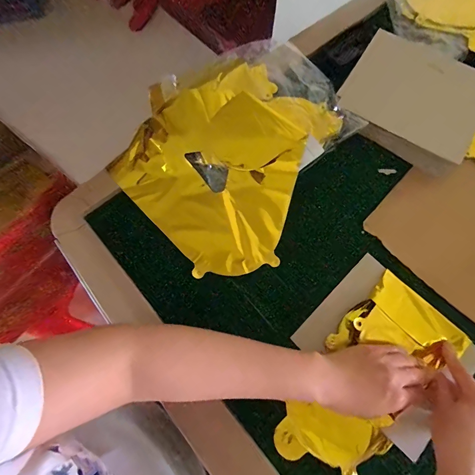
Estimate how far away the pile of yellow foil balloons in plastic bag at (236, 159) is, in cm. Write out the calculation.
Edges: (154, 224), (326, 76)
Actual size ≈ 33.8 cm
Apparent size = √((326 − 154)² + (224 − 76)²) = 227 px
Focal length ≈ 320 px
Depth = focal length × actual size / apparent size = 320 × 33.8 / 227 = 47.6 cm
